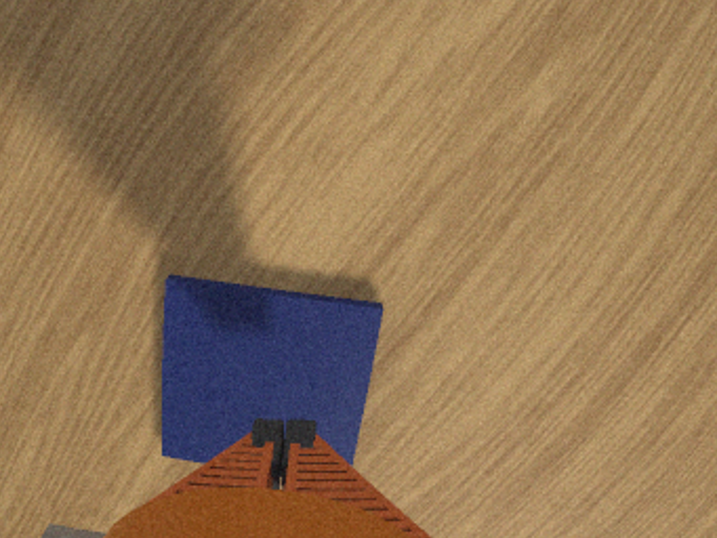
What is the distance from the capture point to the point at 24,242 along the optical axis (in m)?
0.146

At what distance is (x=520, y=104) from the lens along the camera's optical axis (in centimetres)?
14.5

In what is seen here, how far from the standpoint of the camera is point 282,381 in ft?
0.522

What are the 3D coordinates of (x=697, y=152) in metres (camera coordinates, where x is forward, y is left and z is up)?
(0.153, -0.115, 0.038)

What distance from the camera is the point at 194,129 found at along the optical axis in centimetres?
14.1

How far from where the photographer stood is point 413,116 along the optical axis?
0.144 m

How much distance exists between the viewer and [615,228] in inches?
6.21

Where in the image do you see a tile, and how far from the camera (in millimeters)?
(261, 364), 157 millimeters

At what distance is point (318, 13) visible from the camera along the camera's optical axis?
0.135 metres

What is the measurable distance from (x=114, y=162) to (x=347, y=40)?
0.076 meters

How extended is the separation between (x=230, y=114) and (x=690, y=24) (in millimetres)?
151

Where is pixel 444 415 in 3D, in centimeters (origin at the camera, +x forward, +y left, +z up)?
(17.2, -2.9, -4.9)

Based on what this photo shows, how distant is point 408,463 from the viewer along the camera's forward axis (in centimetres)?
17.7
